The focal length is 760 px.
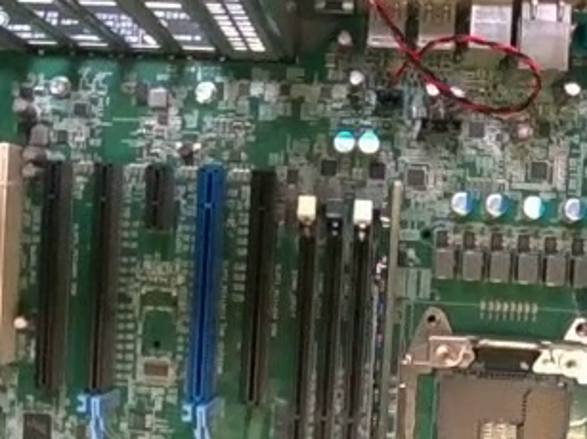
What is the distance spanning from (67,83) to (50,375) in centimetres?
11.6

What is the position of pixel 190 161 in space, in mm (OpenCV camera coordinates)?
(-41, -23, 300)

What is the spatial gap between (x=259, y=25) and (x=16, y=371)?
0.169m

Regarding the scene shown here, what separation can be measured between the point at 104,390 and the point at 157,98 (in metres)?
0.116

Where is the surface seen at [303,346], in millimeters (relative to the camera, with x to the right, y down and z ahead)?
(4, 49, 290)

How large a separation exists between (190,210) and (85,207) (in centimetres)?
4.2

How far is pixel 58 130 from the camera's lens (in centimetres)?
30.5

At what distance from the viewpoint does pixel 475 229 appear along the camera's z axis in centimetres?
28.8

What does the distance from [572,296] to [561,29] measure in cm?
9.9

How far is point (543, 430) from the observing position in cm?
28.1

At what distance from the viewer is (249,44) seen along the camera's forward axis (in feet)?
0.916

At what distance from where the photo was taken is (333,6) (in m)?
0.272

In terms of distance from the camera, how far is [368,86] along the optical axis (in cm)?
29.4

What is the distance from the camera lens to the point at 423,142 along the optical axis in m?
0.292

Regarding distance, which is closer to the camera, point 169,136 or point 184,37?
point 184,37

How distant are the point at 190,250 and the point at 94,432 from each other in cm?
7.9

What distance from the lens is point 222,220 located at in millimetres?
295

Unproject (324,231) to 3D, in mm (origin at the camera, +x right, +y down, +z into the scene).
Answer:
(12, 5, 290)

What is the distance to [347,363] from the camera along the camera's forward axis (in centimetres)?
28.8

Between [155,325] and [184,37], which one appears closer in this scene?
[184,37]
